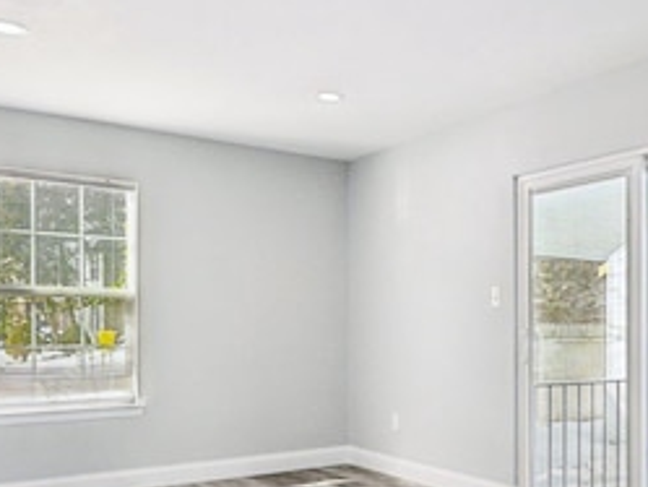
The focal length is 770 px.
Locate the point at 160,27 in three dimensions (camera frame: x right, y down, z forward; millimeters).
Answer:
(-692, -967, 3889)

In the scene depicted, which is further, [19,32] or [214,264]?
[214,264]

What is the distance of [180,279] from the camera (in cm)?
588

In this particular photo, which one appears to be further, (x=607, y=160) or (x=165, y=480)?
(x=165, y=480)

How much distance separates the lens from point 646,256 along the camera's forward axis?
3.82 metres

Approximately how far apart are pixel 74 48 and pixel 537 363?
298 centimetres

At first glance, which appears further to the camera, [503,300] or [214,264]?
[214,264]

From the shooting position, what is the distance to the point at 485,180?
16.3 ft

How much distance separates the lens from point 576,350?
424cm

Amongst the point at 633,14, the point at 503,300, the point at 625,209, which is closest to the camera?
the point at 633,14

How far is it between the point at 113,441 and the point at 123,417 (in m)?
0.17

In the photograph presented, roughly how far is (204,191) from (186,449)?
1876mm

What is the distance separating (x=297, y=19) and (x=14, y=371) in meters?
3.11

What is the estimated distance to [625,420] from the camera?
381cm

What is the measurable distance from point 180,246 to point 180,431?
4.34 ft

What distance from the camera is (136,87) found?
4.87 m

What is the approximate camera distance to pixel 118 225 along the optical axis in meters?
5.78

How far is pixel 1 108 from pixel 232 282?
5.92 feet

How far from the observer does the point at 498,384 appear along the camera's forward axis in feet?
15.4

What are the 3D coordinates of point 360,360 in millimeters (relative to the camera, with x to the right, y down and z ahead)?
(324, 957, 6226)

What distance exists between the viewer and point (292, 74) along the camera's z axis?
4.42m

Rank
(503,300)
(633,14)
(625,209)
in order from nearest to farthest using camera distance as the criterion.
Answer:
(633,14) → (625,209) → (503,300)

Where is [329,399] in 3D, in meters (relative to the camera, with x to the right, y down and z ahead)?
(0.08, 1.28, 6.30)
